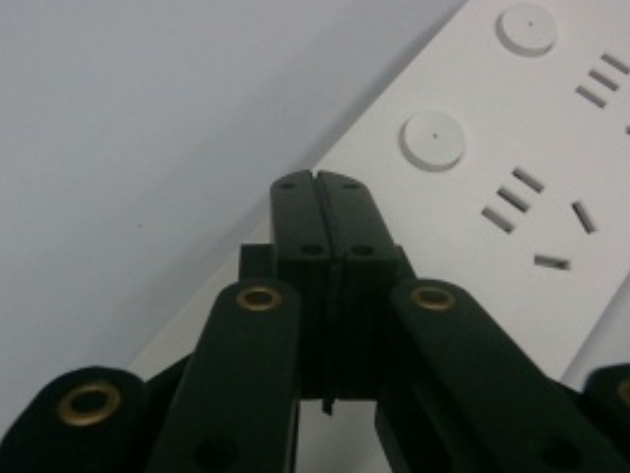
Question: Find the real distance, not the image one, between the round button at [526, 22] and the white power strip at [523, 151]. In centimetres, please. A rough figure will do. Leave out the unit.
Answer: 4

